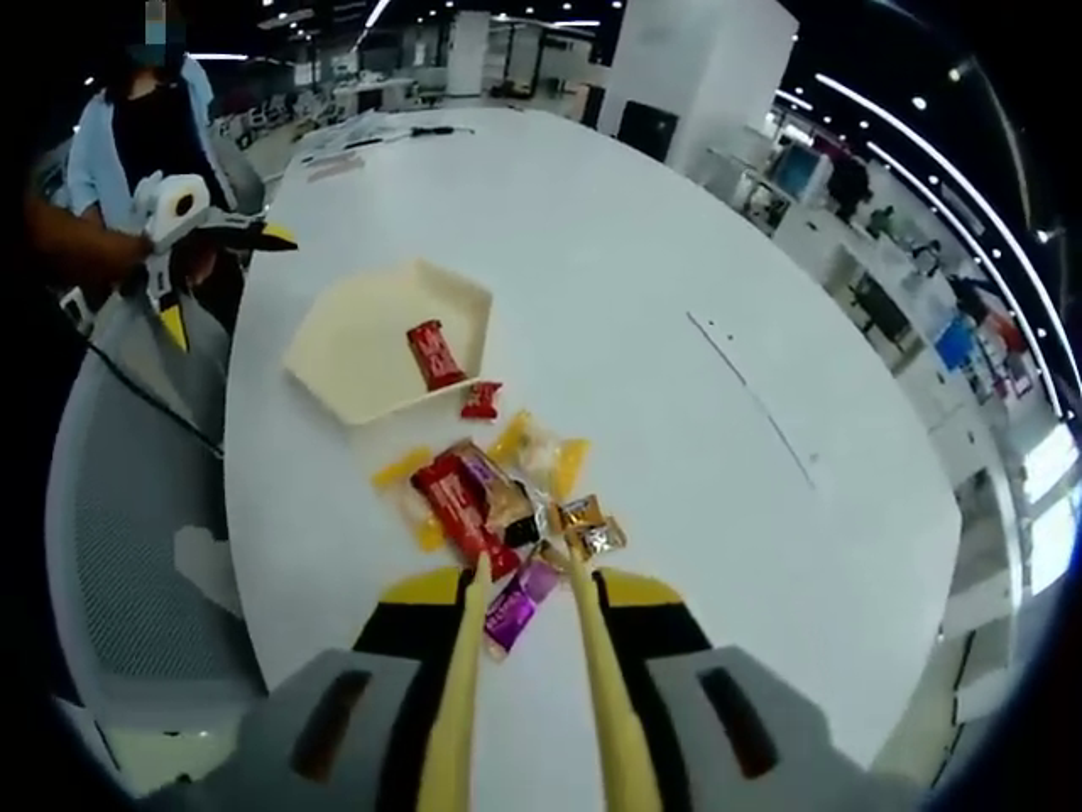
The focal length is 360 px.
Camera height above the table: 26.6 cm
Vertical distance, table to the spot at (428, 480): 2.9 cm
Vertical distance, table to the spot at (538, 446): 2.0 cm
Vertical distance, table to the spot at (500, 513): 2.4 cm
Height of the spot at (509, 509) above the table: 2.3 cm
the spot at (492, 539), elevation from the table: 1.9 cm
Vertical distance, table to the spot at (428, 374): 1.5 cm
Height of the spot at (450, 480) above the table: 3.0 cm
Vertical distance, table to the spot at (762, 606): 0.0 cm
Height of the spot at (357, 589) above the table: 0.0 cm
